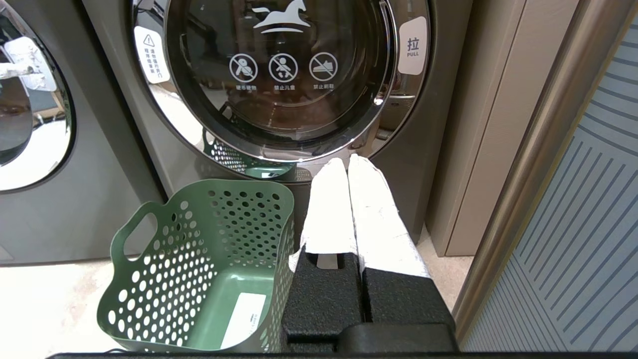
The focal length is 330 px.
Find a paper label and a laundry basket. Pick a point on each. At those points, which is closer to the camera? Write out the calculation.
Paper label: at (412, 30), depth ≈ 56.0 cm
Laundry basket: at (193, 295), depth ≈ 78.0 cm
Compare the depths: 56.0 < 78.0
Closer to the camera: paper label
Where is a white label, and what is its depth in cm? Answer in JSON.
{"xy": [153, 65], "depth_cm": 59.2}
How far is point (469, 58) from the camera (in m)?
0.64
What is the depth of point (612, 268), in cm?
25.4
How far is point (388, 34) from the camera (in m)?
0.57
